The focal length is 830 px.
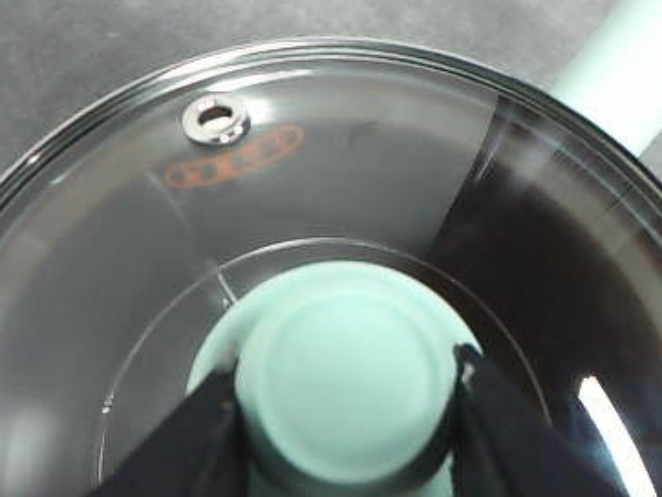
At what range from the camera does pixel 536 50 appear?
1.128 feet

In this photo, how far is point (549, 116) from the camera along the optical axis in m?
0.173

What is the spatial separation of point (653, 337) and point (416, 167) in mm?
58

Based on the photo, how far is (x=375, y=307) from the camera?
117 millimetres

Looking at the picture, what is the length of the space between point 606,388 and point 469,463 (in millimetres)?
71

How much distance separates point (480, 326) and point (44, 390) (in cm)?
8.6

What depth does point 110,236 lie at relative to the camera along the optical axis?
6.53 inches

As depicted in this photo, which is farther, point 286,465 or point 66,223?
point 66,223

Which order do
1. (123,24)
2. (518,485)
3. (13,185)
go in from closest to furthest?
(518,485), (13,185), (123,24)

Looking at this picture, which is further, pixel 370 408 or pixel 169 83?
pixel 169 83

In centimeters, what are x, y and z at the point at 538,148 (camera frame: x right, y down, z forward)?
(4.4, -2.1, 17.3)

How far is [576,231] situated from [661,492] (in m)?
0.051

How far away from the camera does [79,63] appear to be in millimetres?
335

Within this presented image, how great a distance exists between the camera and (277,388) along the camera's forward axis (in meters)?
0.112

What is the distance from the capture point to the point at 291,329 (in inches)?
4.54

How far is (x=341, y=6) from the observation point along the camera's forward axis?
348 millimetres

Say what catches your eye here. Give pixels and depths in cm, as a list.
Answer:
- lid (77,291): 16.4 cm

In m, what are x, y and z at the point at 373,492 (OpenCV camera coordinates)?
(0.006, 0.031, 0.111)
